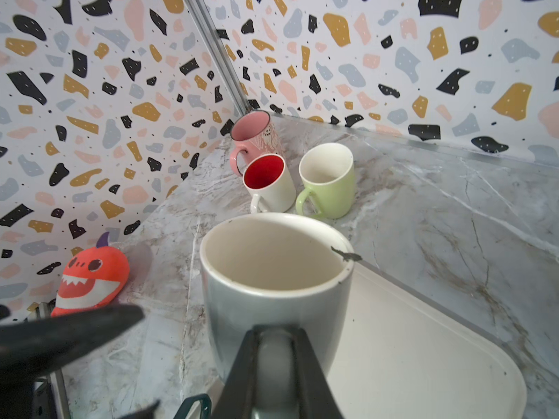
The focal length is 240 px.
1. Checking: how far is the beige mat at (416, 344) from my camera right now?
28.4 cm
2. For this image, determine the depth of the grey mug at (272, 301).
9.0 cm
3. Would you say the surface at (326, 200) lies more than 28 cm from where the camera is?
Yes
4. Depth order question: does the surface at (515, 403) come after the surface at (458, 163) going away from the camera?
No
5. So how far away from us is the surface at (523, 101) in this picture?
33.8 cm
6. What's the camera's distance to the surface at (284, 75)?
58.1 cm
